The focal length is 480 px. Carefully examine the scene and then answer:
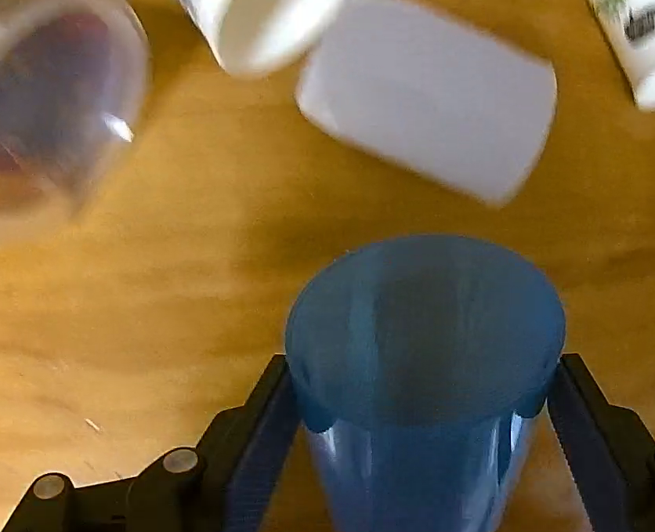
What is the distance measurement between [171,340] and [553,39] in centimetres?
25.4

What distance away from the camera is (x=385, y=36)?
0.507ft

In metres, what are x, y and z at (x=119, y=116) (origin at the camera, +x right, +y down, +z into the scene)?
(-0.085, -0.057, 0.173)

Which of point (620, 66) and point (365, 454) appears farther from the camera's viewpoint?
point (620, 66)

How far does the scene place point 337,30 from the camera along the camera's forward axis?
0.508 ft

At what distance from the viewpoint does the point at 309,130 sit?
0.655 ft

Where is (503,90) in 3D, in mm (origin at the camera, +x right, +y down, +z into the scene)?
(61, -63, 155)

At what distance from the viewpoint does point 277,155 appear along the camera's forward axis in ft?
0.641

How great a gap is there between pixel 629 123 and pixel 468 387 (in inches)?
9.20

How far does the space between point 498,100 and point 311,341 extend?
111 mm

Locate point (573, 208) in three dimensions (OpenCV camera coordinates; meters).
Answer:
(0.121, -0.028, 0.216)

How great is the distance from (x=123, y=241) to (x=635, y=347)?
0.804ft

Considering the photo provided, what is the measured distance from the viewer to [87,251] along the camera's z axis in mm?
176

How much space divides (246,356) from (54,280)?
8.5 cm

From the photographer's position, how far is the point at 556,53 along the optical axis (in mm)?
233

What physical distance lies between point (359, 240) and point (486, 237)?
0.058 meters

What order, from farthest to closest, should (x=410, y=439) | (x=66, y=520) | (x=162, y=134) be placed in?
(x=162, y=134) > (x=410, y=439) > (x=66, y=520)

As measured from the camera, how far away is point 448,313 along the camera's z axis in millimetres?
99

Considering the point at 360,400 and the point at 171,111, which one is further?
the point at 171,111

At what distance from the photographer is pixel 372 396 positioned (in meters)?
0.091

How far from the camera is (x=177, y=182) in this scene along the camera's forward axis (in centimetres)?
18.7

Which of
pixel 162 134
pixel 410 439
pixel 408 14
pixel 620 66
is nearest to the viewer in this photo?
pixel 410 439

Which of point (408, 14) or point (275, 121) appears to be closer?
point (408, 14)
